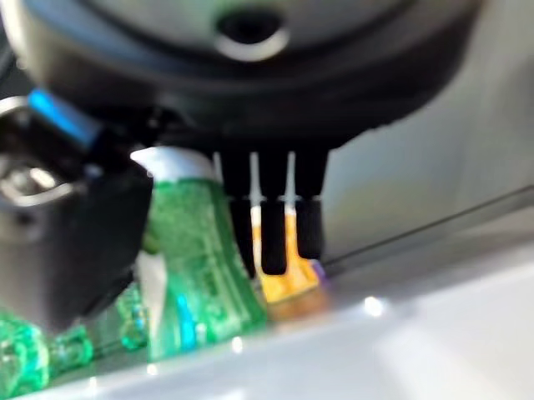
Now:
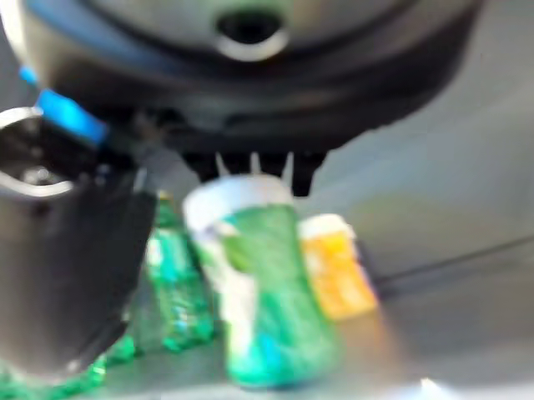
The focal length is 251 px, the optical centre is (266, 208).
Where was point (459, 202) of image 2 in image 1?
[395, 186]
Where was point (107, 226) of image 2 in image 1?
on the gripper
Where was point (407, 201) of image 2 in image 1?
[350, 187]
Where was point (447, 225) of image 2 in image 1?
[386, 207]
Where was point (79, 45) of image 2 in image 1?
on the gripper
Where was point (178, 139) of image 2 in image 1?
on the gripper
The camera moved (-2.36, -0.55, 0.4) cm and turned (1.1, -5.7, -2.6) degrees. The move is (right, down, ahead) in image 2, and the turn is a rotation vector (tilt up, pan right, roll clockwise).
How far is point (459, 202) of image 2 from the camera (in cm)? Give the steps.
Match in image 1: (395, 186)
Lens distortion: small
With the camera's turn undone = (395, 186) rotated by (-1.1, 5.7, 2.6) degrees = (429, 196)
Disparity in x = 429 - 459 = -30 px
Pixels from centre = 429 - 266 = 163 px
Depth = (focal length · move right - pixels from centre · move ahead) / disparity = (251 · (-2.36) - 163 · 0.4) / (-30) = (-592.36 - 65.2) / (-30) = -657.56 / (-30) = 21.9 cm
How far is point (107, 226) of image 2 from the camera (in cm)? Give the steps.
Match in image 1: it moves with the camera, so can't triangulate
Depth by eye ≈ 5.5 cm
